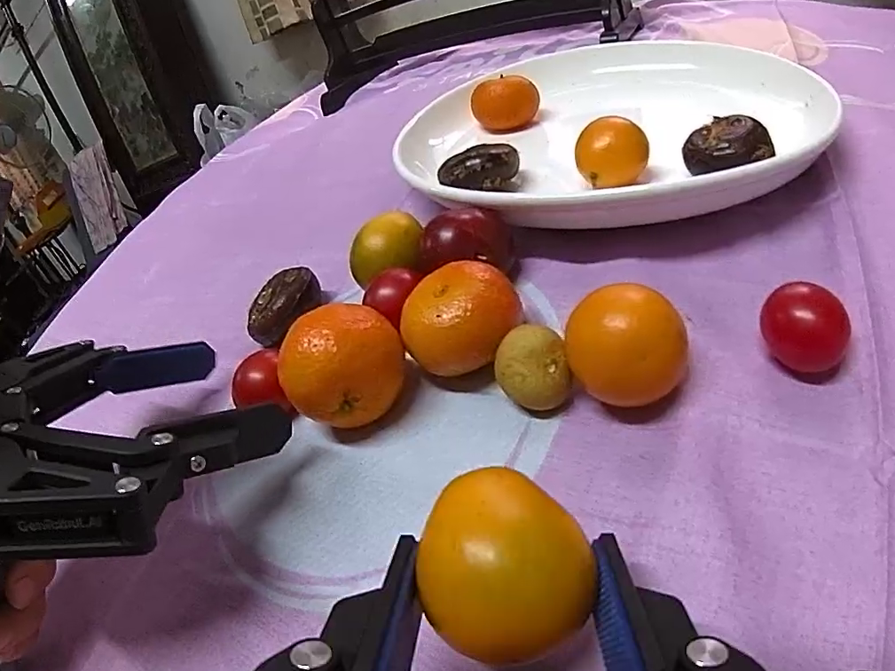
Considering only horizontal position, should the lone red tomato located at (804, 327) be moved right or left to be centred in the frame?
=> left
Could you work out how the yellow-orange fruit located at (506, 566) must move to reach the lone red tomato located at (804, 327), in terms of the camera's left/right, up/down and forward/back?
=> right: 0.089 m, up: 0.054 m and forward: 0.048 m
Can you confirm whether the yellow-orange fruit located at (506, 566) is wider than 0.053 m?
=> nope
